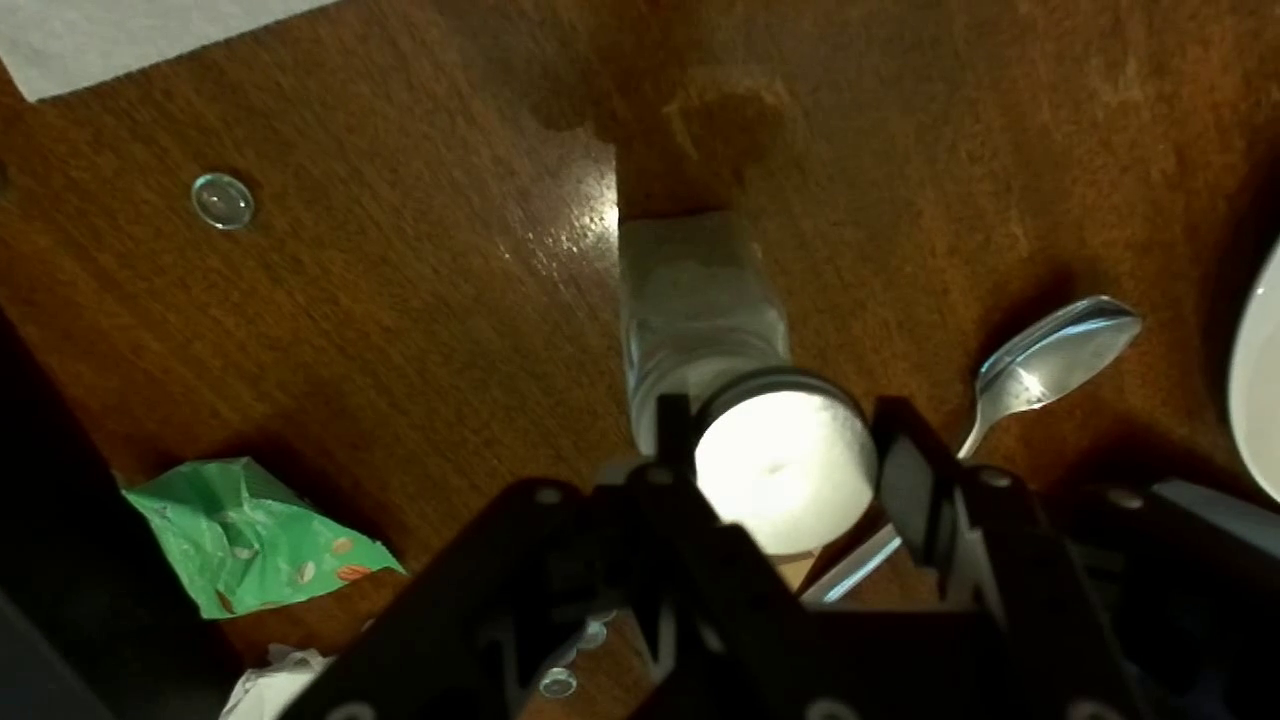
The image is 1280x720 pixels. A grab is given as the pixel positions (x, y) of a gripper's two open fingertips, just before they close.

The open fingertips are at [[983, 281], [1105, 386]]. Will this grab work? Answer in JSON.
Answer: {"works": true}

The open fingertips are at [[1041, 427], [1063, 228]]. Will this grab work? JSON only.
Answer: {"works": true}

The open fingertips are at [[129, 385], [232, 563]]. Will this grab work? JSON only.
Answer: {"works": false, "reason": "finger_hits_object"}

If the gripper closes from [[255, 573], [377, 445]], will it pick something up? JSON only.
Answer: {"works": false, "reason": "finger_hits_object"}

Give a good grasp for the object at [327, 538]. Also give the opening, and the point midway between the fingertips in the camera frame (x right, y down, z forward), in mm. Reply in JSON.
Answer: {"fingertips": [[217, 441], [340, 592]], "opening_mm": 87, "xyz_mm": [-148, 65, 300]}

